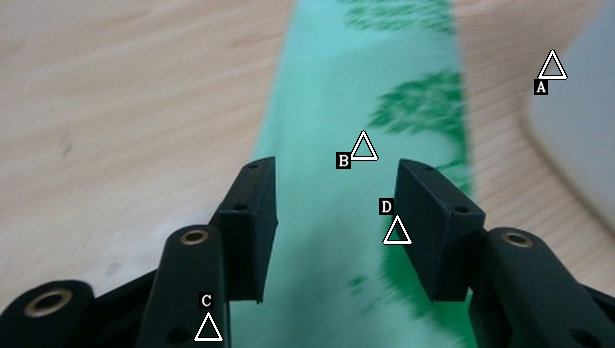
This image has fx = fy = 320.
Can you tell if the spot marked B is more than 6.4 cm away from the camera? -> yep
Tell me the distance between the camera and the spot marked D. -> From the viewpoint of this photo, the spot marked D is 11.0 cm away.
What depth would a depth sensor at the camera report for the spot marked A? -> The spot marked A sits 18.8 cm from the camera.
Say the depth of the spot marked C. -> Relative to the camera, the spot marked C sits at a depth of 4.8 cm.
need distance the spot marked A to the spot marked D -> In the real scene, the spot marked A and the spot marked D are separated by 16.3 cm, point to point.
